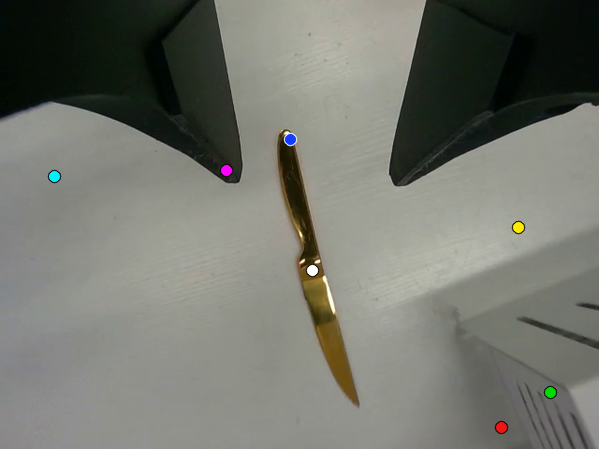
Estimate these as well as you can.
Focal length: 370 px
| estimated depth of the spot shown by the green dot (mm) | 164 |
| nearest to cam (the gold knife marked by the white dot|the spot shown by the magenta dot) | spot shown by the magenta dot |
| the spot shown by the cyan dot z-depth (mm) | 294 |
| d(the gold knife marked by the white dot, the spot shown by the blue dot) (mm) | 103 |
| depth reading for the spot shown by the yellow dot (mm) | 275 |
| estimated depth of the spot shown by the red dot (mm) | 266 |
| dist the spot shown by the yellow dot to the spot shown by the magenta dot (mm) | 244 |
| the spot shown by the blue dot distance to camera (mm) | 287 |
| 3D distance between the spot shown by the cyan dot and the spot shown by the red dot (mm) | 396 |
